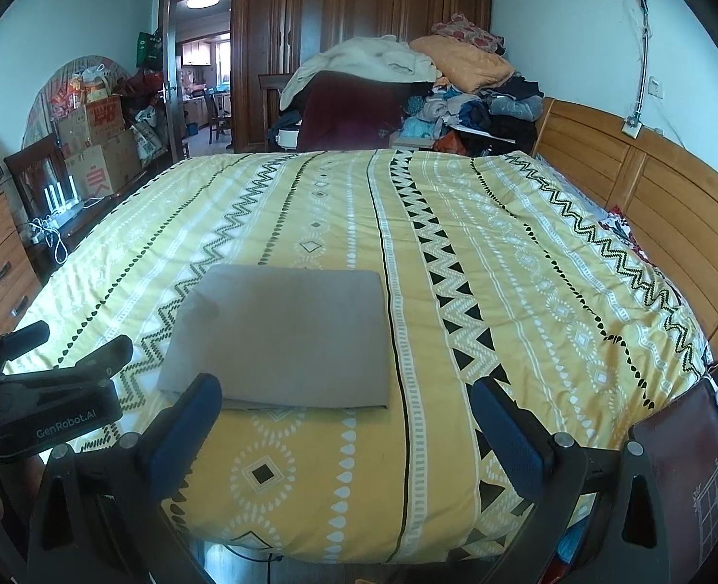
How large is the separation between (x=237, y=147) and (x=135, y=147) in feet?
2.706

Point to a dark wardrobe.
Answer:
(349, 20)

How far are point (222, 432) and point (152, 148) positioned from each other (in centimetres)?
216.0

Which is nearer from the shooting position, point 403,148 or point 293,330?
point 293,330

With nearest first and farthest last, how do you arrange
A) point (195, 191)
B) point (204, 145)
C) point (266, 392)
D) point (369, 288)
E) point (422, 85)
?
point (266, 392), point (369, 288), point (195, 191), point (422, 85), point (204, 145)

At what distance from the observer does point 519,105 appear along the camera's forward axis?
1220 mm

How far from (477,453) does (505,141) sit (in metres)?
1.625

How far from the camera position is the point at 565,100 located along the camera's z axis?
106.3 centimetres

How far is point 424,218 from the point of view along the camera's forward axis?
0.849 m

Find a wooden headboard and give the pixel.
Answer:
[637,192]

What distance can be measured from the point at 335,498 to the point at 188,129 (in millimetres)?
5804

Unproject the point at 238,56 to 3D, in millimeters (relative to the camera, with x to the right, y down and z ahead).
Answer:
(-861, -1741, 1527)

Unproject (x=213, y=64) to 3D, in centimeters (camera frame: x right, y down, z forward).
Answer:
(-274.9, -443.2, 393.1)

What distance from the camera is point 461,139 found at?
150.3 centimetres

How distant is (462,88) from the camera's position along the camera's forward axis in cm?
140.6

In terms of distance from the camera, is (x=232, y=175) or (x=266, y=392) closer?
(x=266, y=392)

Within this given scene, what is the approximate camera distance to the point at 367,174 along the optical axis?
3.629ft

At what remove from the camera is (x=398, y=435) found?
0.350m

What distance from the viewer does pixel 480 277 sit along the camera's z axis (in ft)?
2.113
